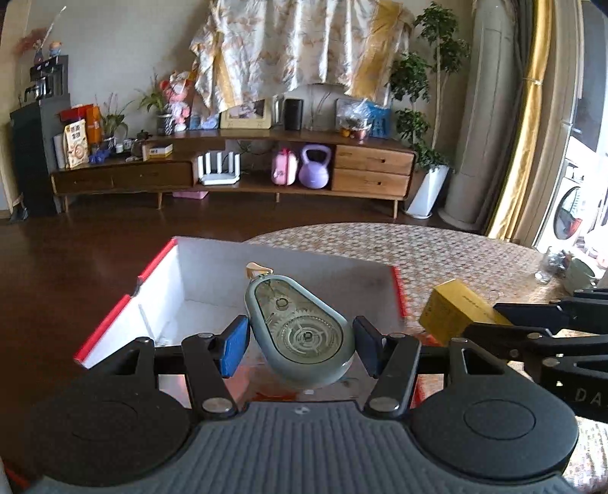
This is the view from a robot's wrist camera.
- Where in the image do you see a grey-green teardrop correction-tape dispenser, and how far from the camera (in meters)? It may not be in the frame, in which case answer 'NOT_FOUND'.
- (298,331), 0.14m
- Is a wooden sideboard visible? Yes or no?
- Yes.
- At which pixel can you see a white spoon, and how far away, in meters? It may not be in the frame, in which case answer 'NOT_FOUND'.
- NOT_FOUND
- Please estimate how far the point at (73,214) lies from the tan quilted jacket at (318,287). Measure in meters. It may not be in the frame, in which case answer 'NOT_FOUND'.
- NOT_FOUND
- What's the depth to the purple kettlebell? Measure in meters. It may not be in the frame, in which case answer 'NOT_FOUND'.
- Roughly 1.63m.
- At which pixel can you see the open red cardboard box, and how far away, in meters? It may not be in the frame, in which case answer 'NOT_FOUND'.
- (160,262), 0.30m
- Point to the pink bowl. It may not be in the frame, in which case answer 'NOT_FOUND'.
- NOT_FOUND
